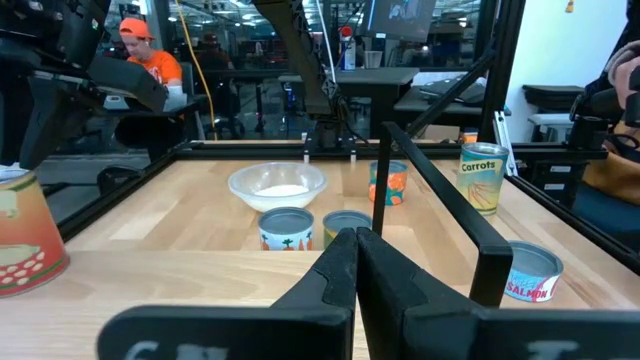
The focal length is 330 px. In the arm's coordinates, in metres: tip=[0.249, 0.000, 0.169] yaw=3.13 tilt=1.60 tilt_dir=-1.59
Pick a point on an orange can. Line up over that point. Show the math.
Orange can: at (34, 259)
Where the gripper would land: below the picture
Error right in the picture ≈ -0.248 m
Error up in the picture ≈ 0.134 m
Picture right, in the arm's axes = (cos(yaw), sin(yaw)) = (cos(3.13), sin(3.13)) = (-1.000, 0.012)
Picture up, in the arm's axes = (-sin(yaw), cos(yaw)) = (-0.012, -1.000)
Move = error right · picture right + error up · picture up = -0.248 · (-1.000, 0.012) + 0.134 · (-0.012, -1.000) = (0.246, -0.137) m
New position = tip + move = (0.249, 0.000) + (0.246, -0.137) = (0.495, -0.137) m
Length of the move = √(0.246² + (-0.137)²) = 0.282 m
Lined up already (within 0.02 m)? 0.282 ≥ 0.02, so no
